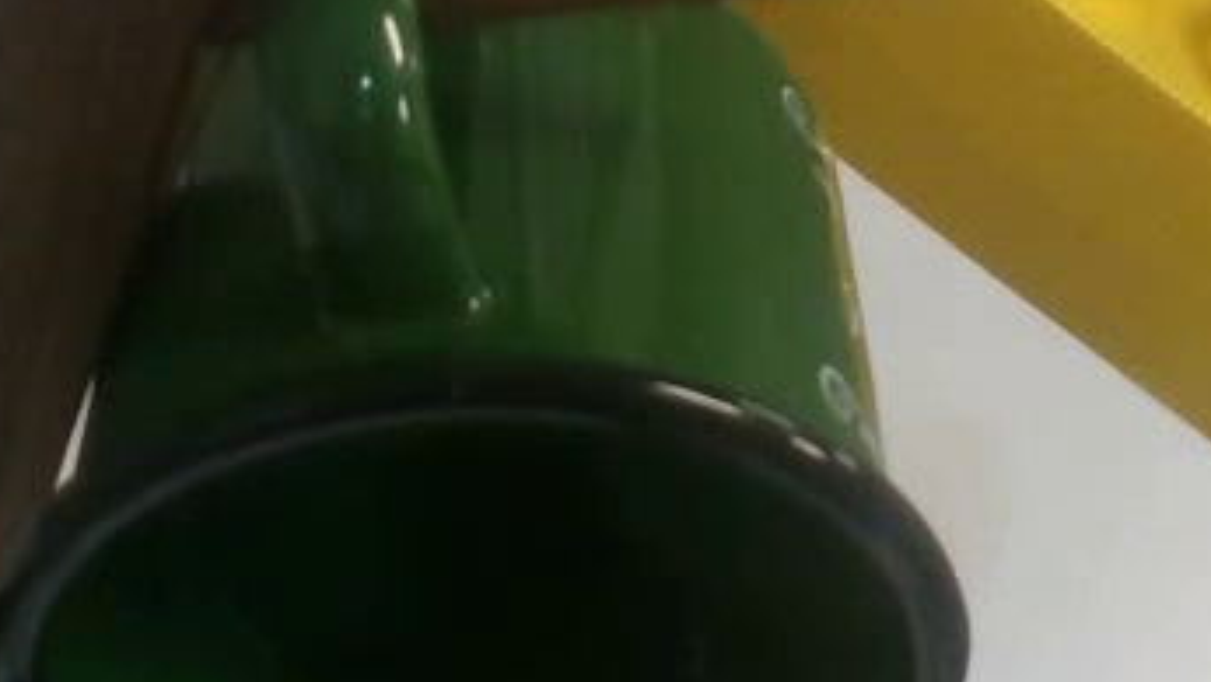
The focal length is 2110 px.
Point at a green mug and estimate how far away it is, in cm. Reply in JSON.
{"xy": [442, 561], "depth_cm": 23.9}
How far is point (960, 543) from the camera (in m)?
0.527
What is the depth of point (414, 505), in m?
0.240
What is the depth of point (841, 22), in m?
0.864
